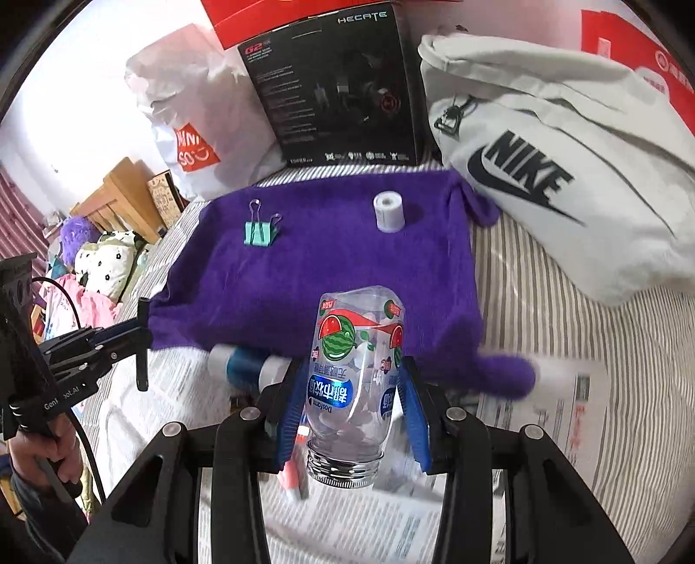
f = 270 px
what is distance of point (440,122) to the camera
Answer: 9.8 in
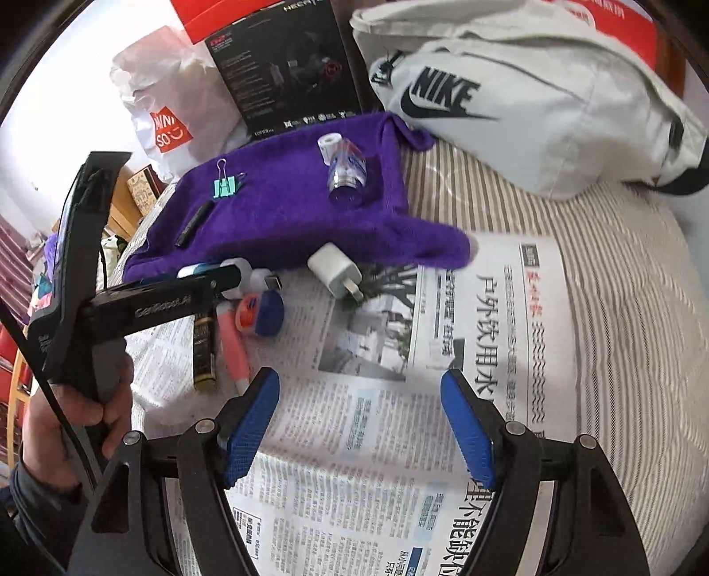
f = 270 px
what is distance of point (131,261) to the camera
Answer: 10.2 in
